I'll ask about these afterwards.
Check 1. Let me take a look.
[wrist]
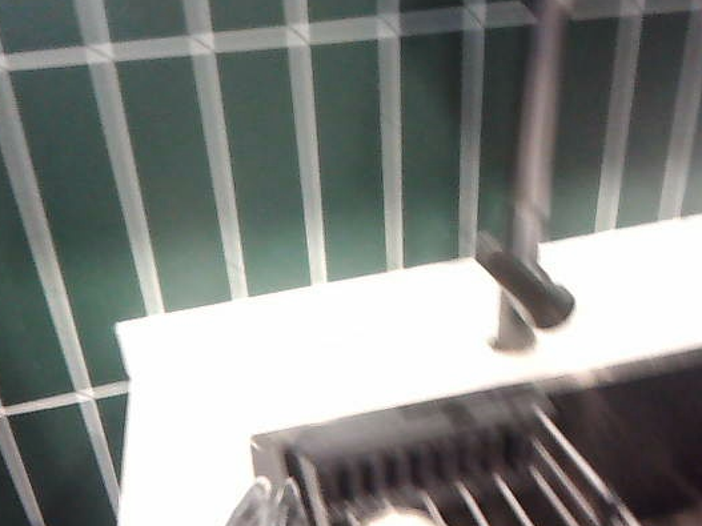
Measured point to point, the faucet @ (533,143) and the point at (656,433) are 29.6 centimetres apart.
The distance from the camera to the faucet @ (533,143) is 49.6 centimetres.
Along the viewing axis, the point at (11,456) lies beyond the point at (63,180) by 7.5 centimetres.
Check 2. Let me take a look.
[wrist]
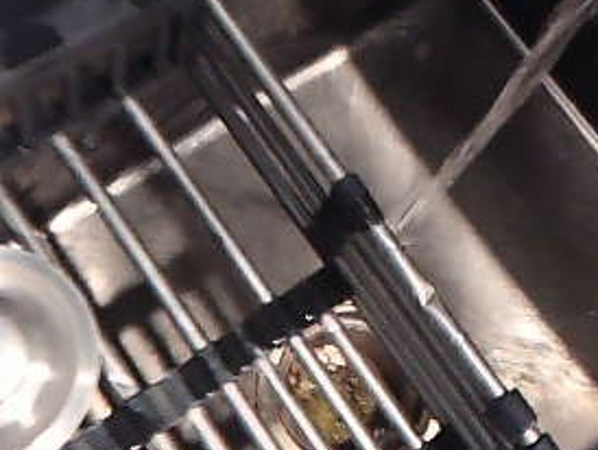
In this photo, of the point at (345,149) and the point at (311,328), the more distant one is the point at (345,149).
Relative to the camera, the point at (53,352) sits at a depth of 36.8 centimetres.
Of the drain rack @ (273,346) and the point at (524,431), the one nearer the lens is the point at (524,431).
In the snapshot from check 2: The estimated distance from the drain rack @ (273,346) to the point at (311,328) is 1.7 centimetres.
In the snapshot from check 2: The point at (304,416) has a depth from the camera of 38.9 centimetres.
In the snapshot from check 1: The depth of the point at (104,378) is 56.4 centimetres.
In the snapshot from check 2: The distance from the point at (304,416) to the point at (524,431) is 9.1 centimetres.
